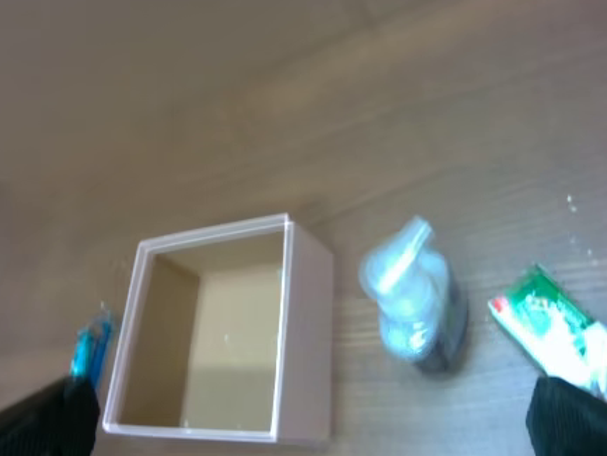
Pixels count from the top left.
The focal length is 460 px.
- How far off is the surface at (219,236) from whoever took this picture? Measure in m. Digits only.
= 0.454
- Looking at this photo, what's the depth of the surface at (366,20)? Measure in m. Digits only.
= 0.586
- Depth reading at the surface at (240,306)? Measure in m. Digits only.
= 0.531
- The surface at (604,47) and the surface at (199,152): which one is nearer to the camera?
= surface at (604,47)
